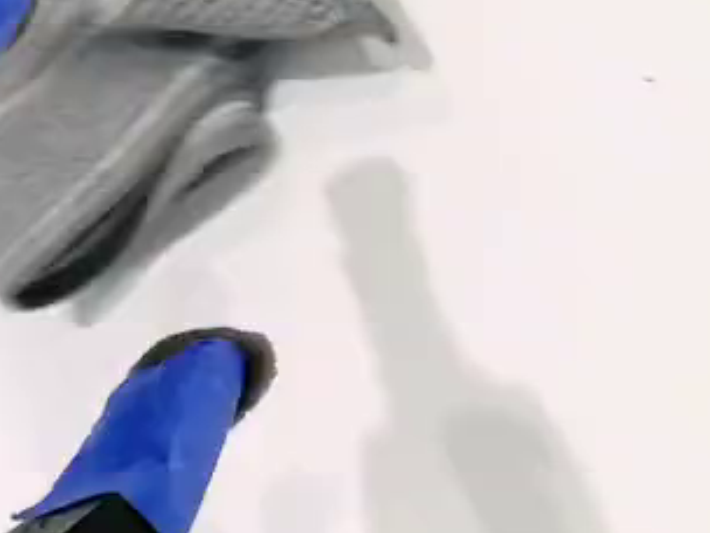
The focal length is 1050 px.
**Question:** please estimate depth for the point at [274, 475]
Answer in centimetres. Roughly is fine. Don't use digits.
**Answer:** Twenty-three centimetres

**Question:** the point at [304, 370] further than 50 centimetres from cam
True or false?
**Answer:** False

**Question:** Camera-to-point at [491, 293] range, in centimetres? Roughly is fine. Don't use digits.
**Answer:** Twenty centimetres

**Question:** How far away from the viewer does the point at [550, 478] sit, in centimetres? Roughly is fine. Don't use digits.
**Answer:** Twenty centimetres

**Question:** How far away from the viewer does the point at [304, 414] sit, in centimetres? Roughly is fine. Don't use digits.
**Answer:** Twenty-three centimetres

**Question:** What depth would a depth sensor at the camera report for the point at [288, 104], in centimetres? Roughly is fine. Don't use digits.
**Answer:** Twenty-two centimetres

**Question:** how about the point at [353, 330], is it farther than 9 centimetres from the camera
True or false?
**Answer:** True

